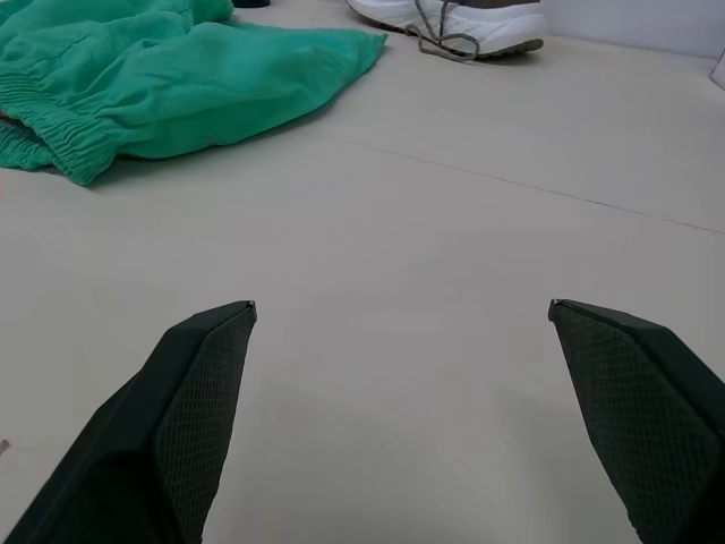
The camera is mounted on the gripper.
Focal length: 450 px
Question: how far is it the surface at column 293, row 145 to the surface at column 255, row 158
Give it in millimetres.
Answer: 28 millimetres

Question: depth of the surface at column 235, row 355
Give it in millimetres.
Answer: 90 millimetres

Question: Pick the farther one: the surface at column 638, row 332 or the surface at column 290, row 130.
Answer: the surface at column 290, row 130

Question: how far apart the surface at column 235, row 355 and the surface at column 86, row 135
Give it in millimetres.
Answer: 193 millimetres

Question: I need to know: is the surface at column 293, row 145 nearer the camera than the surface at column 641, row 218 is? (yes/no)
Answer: no

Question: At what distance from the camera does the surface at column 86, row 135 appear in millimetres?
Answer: 223 millimetres

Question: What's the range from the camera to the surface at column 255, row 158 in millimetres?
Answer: 260 millimetres

